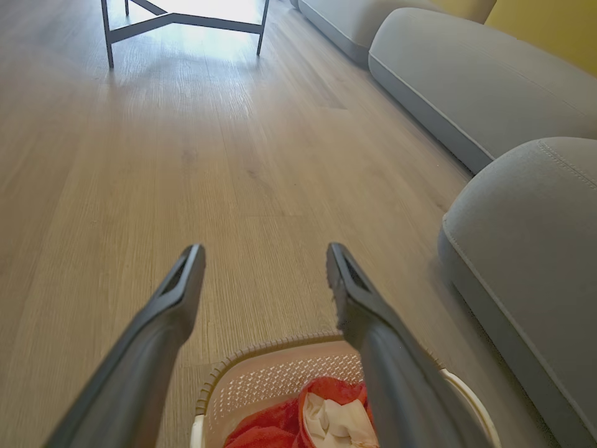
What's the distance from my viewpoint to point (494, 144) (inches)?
It's roughly 37.5 in from the lens.
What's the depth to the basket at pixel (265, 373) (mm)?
361 mm, roughly.
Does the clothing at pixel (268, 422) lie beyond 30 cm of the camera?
Yes
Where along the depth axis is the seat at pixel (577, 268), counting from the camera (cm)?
Estimated at 43.0 cm.
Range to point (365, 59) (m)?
About 1.604 m.
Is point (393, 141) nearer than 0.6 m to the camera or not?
No
